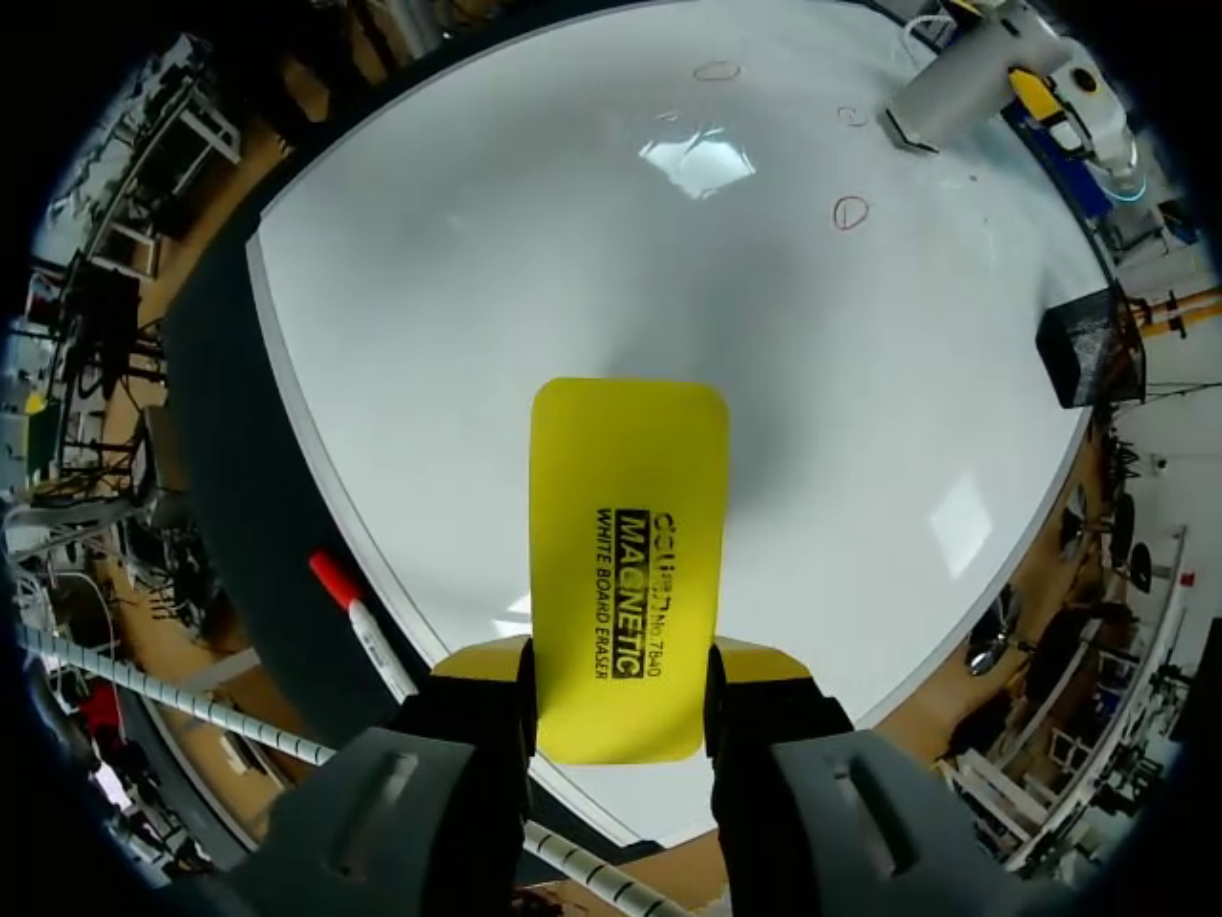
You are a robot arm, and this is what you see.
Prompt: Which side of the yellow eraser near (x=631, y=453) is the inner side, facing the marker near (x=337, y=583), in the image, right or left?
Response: left

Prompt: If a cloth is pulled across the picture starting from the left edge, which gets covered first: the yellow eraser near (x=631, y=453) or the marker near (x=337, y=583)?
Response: the marker

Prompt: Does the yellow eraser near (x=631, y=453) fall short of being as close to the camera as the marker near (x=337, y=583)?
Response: no

